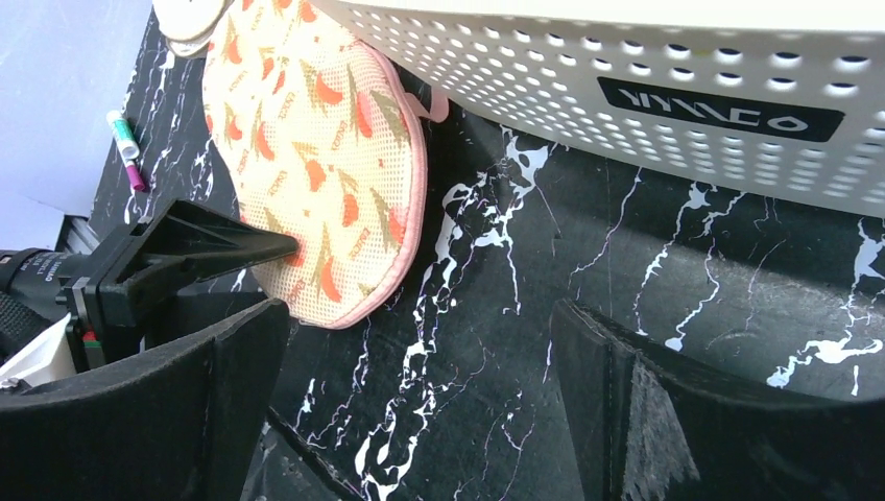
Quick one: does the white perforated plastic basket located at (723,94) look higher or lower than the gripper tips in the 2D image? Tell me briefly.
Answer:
The white perforated plastic basket located at (723,94) is higher in the 2D image.
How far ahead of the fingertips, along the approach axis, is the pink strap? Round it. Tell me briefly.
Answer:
Roughly 18 cm ahead of the tips.
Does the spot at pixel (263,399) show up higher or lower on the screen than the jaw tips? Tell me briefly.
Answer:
The spot at pixel (263,399) is lower in the photo.
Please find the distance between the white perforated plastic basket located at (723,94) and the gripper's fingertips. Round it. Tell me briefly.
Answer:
10 cm, roughly.
